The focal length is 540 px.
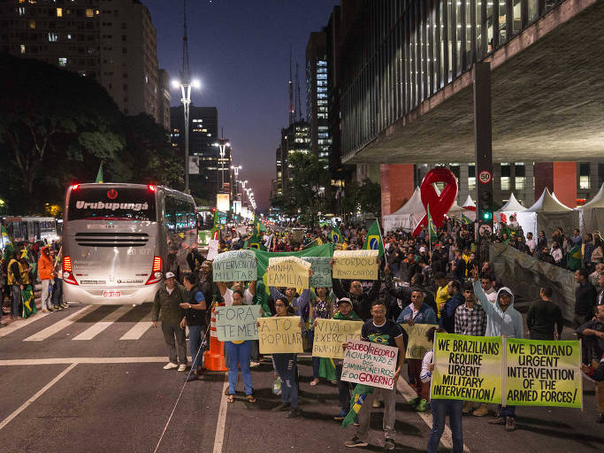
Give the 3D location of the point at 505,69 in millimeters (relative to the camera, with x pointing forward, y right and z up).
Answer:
(19762, 7561, 5833)

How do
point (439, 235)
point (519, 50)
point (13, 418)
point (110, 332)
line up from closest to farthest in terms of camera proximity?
point (13, 418) < point (110, 332) < point (519, 50) < point (439, 235)

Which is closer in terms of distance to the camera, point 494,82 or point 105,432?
point 105,432

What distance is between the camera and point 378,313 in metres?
6.84

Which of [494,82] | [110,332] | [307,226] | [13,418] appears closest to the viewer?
[13,418]

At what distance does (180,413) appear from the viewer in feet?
25.6

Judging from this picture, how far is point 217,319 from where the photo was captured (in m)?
8.37

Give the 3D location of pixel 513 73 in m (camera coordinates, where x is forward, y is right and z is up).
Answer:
(20.33, 8.08, 5.83)

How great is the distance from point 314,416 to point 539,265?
9.97 meters

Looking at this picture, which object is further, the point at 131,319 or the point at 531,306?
the point at 131,319

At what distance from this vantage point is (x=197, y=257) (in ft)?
69.5

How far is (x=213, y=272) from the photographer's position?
10046 mm

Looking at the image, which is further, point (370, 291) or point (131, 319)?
point (131, 319)

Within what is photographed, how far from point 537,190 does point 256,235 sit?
185 ft

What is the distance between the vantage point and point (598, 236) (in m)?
18.4

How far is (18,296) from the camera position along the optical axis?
50.0 ft

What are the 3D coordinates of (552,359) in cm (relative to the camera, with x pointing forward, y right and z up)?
(647, 305, -162)

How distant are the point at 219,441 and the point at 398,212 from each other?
109ft

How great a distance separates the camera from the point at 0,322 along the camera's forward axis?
14250 millimetres

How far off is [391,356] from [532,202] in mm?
66558

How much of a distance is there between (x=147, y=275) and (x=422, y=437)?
1022 cm

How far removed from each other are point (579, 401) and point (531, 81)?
18.0 metres

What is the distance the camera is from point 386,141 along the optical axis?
123ft
